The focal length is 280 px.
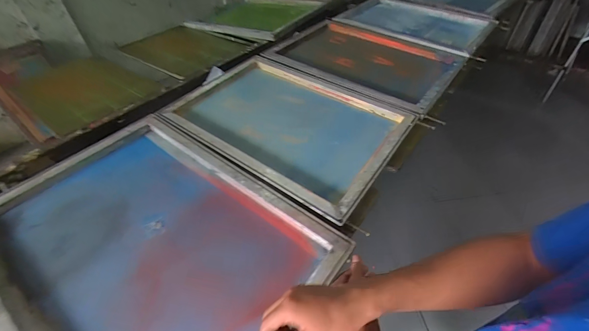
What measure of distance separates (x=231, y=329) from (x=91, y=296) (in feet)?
0.86

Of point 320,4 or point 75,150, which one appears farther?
point 320,4

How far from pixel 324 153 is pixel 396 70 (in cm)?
58.1

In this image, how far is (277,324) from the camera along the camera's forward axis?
347mm

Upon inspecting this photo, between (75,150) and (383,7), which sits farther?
(383,7)

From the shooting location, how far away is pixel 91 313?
49.6 centimetres

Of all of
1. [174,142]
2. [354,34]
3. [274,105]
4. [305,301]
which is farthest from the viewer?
[354,34]

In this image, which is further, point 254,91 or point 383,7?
point 383,7

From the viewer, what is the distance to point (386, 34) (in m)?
1.23

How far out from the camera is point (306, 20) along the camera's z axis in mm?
1324

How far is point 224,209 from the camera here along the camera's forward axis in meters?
0.66

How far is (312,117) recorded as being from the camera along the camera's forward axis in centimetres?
82.5

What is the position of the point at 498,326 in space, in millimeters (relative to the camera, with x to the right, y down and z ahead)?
(164, 130, 226)

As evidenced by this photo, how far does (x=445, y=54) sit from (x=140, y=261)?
4.103 feet

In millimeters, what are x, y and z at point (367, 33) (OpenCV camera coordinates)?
(323, -584, 1247)

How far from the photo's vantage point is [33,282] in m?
0.53

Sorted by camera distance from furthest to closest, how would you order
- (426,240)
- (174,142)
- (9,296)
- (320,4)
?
(426,240) → (320,4) → (174,142) → (9,296)

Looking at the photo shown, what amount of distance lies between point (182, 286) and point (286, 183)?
306mm

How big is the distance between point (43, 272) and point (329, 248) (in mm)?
557

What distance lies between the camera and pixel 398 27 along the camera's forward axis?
1291 millimetres

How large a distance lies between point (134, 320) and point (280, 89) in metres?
0.73

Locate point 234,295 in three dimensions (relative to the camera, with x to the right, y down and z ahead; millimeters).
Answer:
(-121, 261, 564)

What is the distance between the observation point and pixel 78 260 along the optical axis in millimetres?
557
